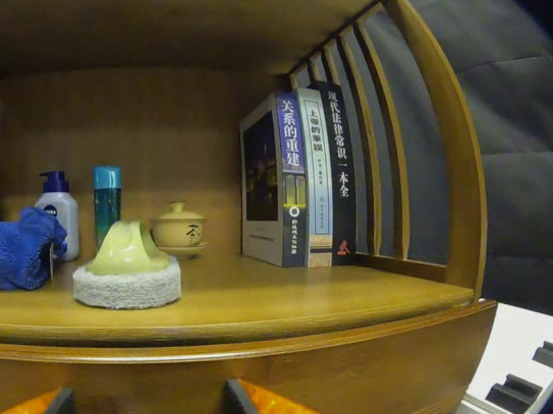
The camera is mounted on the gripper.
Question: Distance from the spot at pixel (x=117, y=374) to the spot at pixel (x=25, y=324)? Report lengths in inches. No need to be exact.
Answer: 3 in

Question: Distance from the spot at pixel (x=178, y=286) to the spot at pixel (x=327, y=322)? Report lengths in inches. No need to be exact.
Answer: 4 in

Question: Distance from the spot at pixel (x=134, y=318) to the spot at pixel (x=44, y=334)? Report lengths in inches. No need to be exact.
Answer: 2 in

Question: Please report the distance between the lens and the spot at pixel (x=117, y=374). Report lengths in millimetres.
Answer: 115 mm

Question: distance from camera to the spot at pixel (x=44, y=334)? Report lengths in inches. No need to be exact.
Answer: 5 in

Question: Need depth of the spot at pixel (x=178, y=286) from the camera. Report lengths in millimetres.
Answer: 222 mm

